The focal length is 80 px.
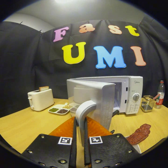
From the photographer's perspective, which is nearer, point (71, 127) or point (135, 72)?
point (71, 127)

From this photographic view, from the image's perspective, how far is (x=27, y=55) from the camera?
77.5 cm

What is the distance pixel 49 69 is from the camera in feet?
2.978

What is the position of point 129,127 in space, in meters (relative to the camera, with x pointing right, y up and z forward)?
(0.207, -0.218, 0.242)

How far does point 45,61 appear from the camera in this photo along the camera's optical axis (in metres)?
0.912

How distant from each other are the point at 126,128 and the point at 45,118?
1.463 ft

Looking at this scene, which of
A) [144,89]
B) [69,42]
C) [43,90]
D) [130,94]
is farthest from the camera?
[69,42]

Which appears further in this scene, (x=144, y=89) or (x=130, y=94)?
(x=144, y=89)

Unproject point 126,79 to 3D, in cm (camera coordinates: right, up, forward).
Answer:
(20.3, 2.7, 32.7)

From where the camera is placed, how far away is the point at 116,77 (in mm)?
344

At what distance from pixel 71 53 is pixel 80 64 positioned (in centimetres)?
20.6

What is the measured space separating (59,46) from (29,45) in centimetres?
50.1

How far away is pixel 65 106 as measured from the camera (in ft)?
1.848

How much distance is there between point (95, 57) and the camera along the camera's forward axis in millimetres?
786

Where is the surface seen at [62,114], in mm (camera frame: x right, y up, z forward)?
(-137, -223, 435)

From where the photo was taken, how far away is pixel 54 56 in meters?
0.897

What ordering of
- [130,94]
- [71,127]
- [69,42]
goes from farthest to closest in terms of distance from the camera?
1. [69,42]
2. [130,94]
3. [71,127]

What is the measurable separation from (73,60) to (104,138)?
0.884 metres

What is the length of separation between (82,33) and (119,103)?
1021mm

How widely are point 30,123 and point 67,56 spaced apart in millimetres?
864

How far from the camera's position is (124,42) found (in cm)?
70.0

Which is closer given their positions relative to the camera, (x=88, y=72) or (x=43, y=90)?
(x=43, y=90)

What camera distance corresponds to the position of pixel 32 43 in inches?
32.63
